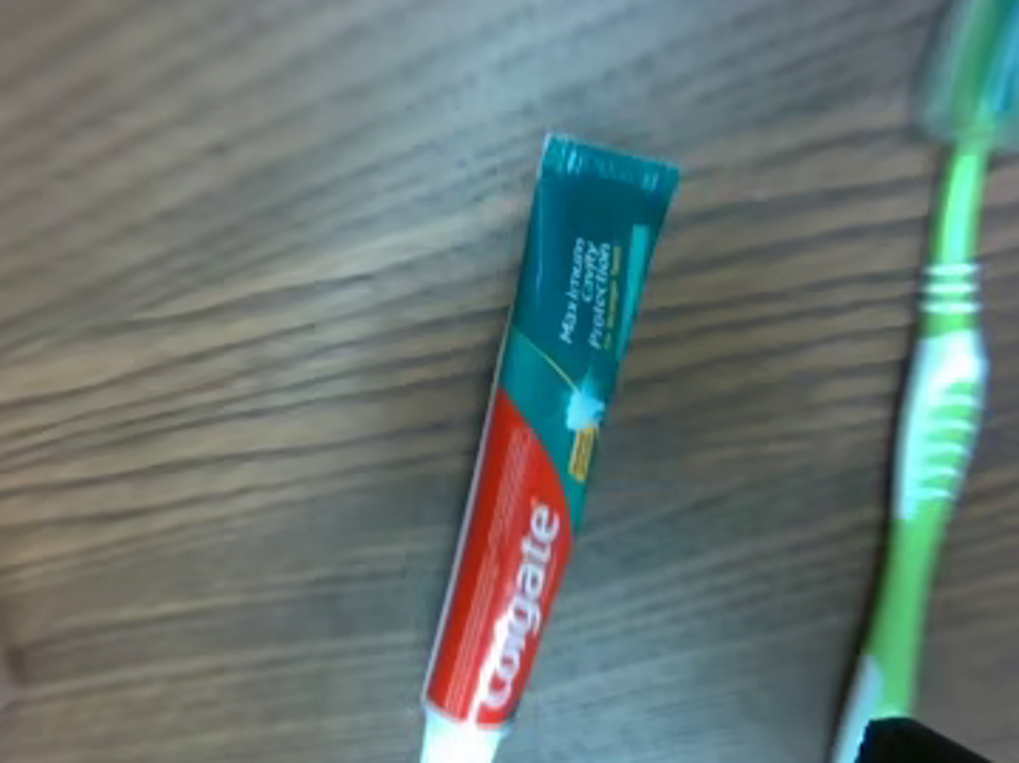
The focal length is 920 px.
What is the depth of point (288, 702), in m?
0.234
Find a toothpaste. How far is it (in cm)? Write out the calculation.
Position in the image: (606, 188)
Endpoints: (479, 461), (586, 490)
Size in pixels = √((586 − 479)² + (490 − 461)²) = 111 px
Actual size ≈ 2.2 cm
Depth = focal length × actual size ÷ size in pixels = 920 × 2.2 ÷ 111 = 18.2 cm
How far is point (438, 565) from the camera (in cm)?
21.6
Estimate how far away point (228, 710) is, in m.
0.238
